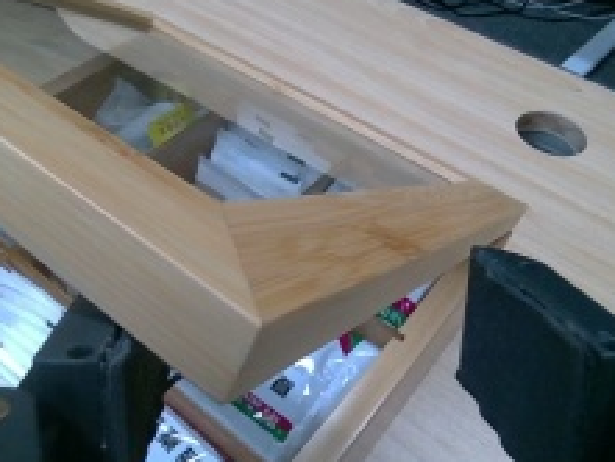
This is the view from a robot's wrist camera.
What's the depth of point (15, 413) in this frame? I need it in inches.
Roughly 2.4 in from the viewpoint.
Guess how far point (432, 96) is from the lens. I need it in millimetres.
I'd estimate 461 mm.
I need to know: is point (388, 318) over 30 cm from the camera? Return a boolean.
False
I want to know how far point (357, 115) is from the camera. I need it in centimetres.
Somewhere near 43.6 cm.
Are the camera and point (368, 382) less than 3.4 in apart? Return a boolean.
False
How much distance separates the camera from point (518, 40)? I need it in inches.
73.6 in.
